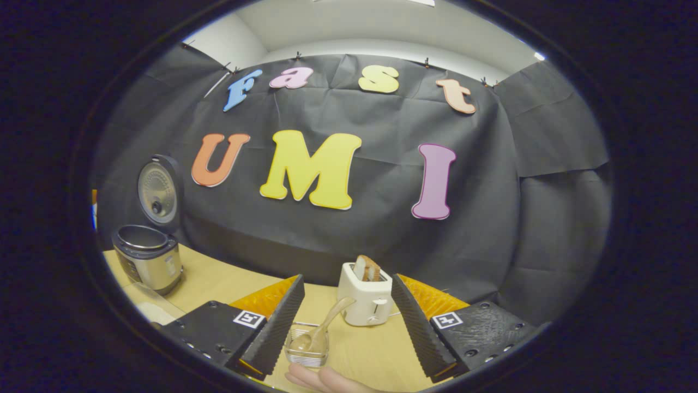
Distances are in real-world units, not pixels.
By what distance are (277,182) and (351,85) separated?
582 millimetres

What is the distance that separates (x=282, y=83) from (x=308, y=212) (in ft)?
2.524

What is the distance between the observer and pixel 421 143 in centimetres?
57.0

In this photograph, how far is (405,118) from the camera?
588 mm

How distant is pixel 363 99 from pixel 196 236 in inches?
39.52

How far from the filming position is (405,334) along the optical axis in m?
0.350

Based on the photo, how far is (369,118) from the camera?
1.977 ft

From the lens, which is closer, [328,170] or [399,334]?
[399,334]

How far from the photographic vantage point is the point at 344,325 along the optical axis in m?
0.388

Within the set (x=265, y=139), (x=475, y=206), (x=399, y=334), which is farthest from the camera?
(x=265, y=139)

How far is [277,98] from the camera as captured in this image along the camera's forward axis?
2.074ft

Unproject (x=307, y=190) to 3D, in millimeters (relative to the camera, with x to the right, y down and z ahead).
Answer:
(-131, -88, 607)

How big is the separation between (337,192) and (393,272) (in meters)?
0.384

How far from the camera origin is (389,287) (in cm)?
37.5

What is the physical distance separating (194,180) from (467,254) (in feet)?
4.056

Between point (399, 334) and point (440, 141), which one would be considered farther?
point (440, 141)

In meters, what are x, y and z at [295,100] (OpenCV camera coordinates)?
(-0.221, -0.561, 0.625)

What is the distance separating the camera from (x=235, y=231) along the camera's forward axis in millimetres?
594

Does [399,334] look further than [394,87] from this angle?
No

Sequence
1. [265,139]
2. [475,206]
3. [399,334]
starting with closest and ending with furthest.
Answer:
[399,334] < [475,206] < [265,139]

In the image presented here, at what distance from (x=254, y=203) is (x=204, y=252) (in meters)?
0.386

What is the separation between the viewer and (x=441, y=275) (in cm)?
57.9

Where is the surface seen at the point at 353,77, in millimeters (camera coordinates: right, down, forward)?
(33, -718, 614)
